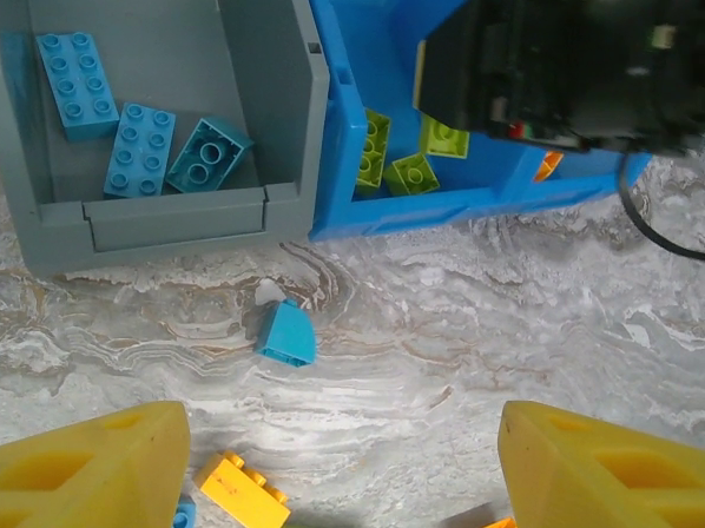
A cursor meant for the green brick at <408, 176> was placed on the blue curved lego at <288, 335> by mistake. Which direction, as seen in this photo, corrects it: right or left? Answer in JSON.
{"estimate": "right"}
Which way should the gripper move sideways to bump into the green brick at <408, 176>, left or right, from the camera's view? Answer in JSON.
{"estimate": "right"}
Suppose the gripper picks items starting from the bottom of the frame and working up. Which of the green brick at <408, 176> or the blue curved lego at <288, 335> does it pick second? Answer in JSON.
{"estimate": "the green brick"}
